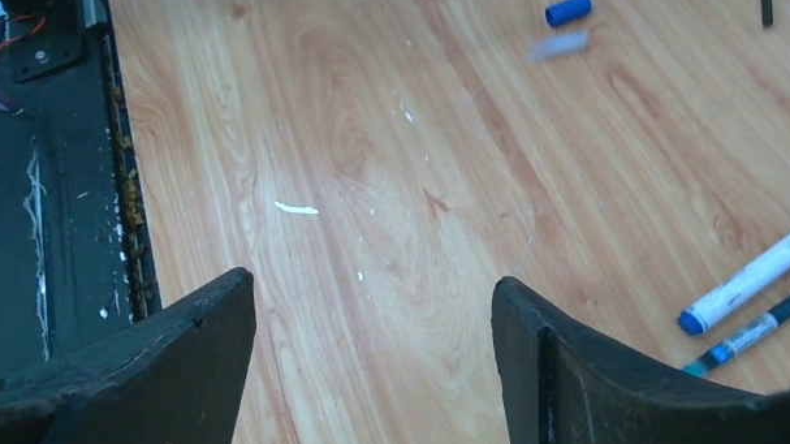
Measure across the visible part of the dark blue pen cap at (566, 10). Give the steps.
Actual size ≈ 3.4 cm
Endpoints: (547, 18), (591, 2)
Size in pixels = √((591 − 547)² + (18 − 2)²) = 47 px
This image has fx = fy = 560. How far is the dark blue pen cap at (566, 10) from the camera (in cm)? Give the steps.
Distance = focal length × actual size / size in pixels = 560 × 3.4 / 47 = 40.5 cm
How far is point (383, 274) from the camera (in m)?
0.368
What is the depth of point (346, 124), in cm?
42.2
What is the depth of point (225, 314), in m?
0.124
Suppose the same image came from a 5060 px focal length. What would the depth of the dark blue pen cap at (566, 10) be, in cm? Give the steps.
Distance = focal length × actual size / size in pixels = 5060 × 3.4 / 47 = 366.0 cm
